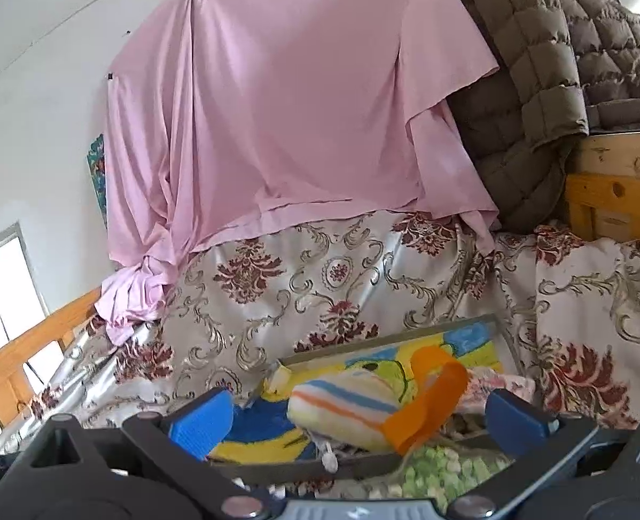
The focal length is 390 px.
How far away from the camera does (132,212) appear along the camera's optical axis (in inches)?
47.06

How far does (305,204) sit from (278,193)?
0.16 meters

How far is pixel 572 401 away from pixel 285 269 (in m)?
0.58

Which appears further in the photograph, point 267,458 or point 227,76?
point 227,76

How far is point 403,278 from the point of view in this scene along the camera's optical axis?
27.26 inches

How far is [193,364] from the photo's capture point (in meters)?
0.66

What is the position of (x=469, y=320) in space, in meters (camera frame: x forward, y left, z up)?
(0.541, -0.217, -0.086)

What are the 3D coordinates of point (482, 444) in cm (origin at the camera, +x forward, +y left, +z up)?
(28.5, -13.4, -15.3)

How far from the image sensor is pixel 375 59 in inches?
41.43

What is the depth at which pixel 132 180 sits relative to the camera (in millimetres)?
1198

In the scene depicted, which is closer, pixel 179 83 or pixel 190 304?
pixel 190 304

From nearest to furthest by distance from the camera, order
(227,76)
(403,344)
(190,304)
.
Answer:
(403,344) < (190,304) < (227,76)

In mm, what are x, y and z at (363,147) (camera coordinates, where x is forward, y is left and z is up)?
(1089, -118, 321)

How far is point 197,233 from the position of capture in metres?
1.13

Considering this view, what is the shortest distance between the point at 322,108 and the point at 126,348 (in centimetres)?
81.5

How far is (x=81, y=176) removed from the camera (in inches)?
50.72

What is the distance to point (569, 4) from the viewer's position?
0.61m

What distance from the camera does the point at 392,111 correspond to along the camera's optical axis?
3.482 ft

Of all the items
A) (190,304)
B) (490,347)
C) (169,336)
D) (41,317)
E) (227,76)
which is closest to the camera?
(490,347)

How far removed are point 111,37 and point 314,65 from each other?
821 millimetres

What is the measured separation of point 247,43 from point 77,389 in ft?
3.47

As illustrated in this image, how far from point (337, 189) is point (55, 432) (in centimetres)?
104.6
